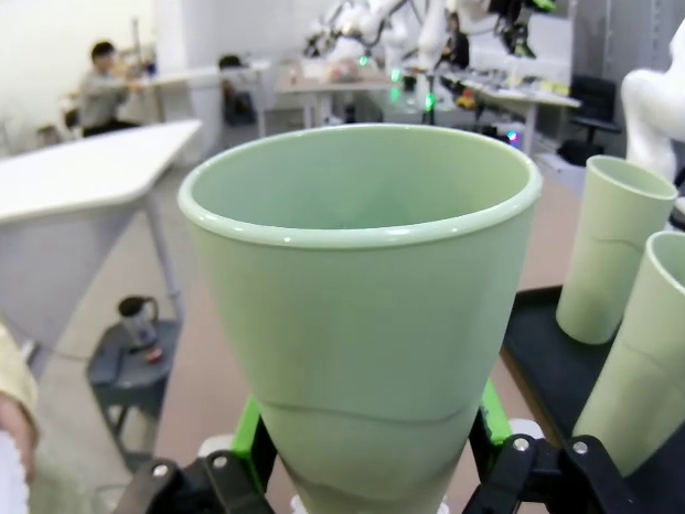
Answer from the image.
The distance from the camera to the spot at (x=512, y=351) is 12.4 in.
The camera sees the spot at (x=246, y=217) at a depth of 4.4 in.
With the spot at (x=603, y=469) set to zero depth, the spot at (x=106, y=308) sits at 63.8 in.
